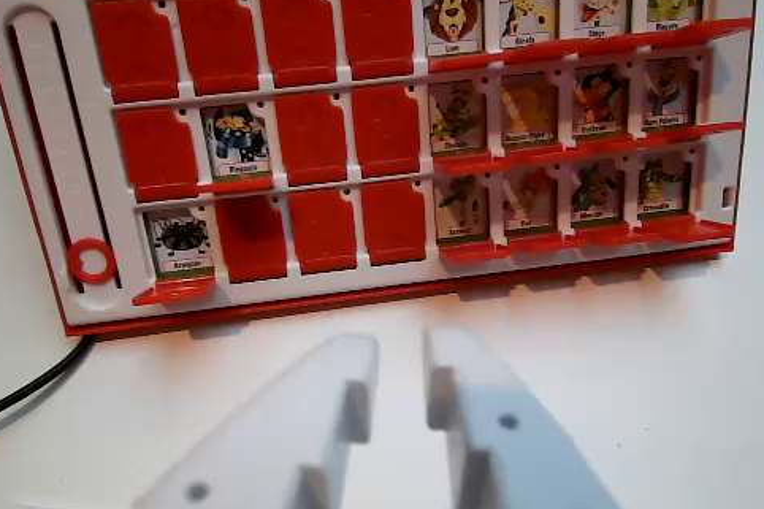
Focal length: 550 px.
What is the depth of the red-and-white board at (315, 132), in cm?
23.1
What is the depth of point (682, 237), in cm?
23.7
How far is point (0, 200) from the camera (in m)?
0.29
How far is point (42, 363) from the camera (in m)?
0.25
